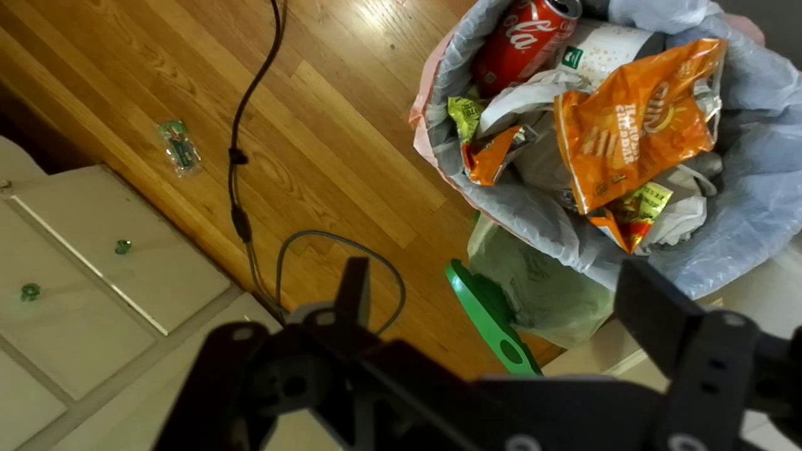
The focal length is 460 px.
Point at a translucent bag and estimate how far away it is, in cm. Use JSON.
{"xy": [539, 282], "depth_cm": 81.5}
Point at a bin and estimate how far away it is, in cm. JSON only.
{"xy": [760, 169], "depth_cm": 46.6}
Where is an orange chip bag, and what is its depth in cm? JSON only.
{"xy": [638, 123], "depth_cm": 42.0}
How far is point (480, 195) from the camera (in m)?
0.474
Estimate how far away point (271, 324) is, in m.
1.272
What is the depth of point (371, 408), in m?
0.096
